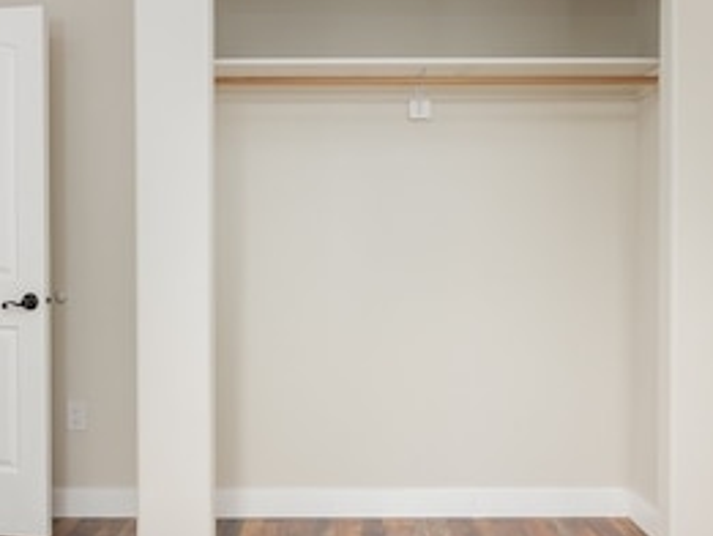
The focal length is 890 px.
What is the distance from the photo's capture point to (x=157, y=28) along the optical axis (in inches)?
115

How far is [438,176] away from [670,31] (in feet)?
3.55

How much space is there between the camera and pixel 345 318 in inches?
148

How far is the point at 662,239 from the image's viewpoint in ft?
10.4

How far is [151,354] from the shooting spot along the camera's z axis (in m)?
2.99

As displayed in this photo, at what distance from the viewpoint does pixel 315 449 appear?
3765mm

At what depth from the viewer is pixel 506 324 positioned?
3.76 m

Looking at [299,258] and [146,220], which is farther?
[299,258]

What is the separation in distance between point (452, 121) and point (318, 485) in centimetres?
162

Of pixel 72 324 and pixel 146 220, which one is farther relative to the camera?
pixel 72 324

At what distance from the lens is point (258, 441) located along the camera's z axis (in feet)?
12.3

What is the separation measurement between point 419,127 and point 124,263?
136 centimetres

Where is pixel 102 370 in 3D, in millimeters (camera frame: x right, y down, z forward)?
(-1074, 430, 3752)

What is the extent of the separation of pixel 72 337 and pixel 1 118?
3.10 feet

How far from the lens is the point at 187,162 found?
2.96 metres

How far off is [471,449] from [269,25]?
195cm

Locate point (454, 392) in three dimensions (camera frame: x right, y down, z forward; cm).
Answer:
(41, 52, 377)

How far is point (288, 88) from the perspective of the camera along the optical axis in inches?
142

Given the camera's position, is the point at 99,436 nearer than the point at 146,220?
No

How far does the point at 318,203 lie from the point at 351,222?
16cm

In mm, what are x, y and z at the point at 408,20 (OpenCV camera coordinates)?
(211, -1021, 3669)
